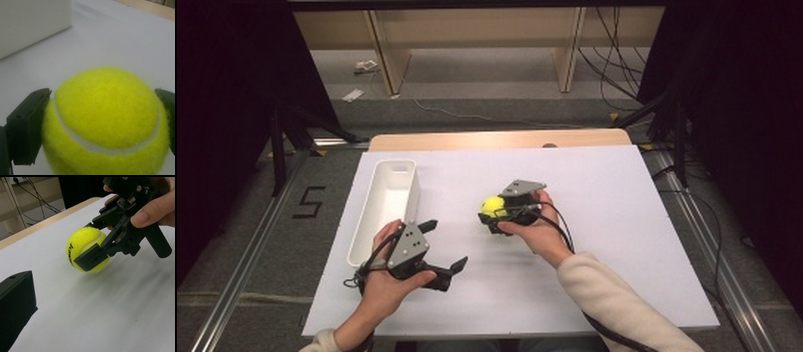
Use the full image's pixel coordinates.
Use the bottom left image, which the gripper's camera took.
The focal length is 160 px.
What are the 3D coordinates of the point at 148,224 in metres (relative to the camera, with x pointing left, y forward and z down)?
(-0.065, 0.163, -0.043)

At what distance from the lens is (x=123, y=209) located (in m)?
0.202

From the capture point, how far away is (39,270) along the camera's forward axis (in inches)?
12.67

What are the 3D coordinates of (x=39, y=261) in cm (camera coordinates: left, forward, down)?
(10.1, 34.7, -0.7)

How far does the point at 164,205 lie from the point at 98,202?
476 mm

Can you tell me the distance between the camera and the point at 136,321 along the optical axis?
0.206m

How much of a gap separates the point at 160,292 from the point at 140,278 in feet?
0.135

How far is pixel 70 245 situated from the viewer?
22.4 centimetres

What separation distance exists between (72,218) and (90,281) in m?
0.294

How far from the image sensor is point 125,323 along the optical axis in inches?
8.15

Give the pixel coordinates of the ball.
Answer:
(85, 248)

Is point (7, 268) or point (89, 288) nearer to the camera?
point (89, 288)

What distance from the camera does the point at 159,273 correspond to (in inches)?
10.62

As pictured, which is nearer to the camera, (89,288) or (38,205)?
(89,288)

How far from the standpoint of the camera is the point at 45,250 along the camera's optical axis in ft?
1.232

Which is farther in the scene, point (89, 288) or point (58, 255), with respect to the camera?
point (58, 255)

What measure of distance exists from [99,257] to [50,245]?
0.226 meters

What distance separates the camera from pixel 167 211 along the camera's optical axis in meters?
0.163
